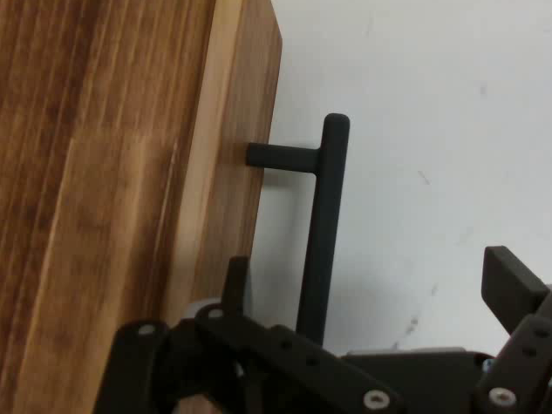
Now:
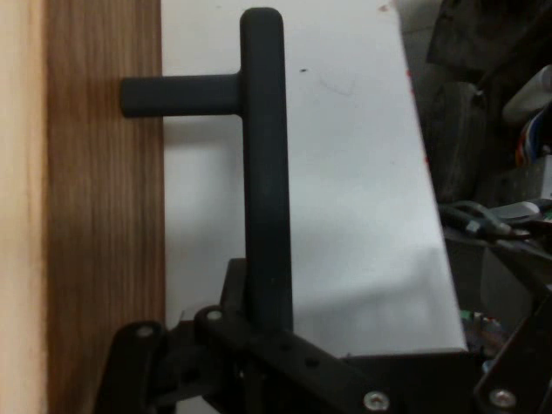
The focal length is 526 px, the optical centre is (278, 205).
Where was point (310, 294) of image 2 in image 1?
out of view
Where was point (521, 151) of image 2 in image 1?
out of view
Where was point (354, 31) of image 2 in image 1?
out of view
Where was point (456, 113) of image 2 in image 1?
out of view
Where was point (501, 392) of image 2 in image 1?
on the gripper
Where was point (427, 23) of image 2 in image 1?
out of view
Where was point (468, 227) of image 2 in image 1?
out of view
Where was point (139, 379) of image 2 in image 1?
on the gripper
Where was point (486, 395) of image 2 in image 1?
on the gripper
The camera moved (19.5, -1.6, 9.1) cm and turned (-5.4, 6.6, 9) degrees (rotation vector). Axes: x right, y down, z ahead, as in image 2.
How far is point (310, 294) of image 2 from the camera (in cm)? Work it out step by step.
Match in image 1: out of view, so can't triangulate
Depth by eye: about 22.6 cm
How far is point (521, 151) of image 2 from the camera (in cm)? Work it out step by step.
Match in image 1: out of view, so can't triangulate
Depth by eye: about 55.3 cm
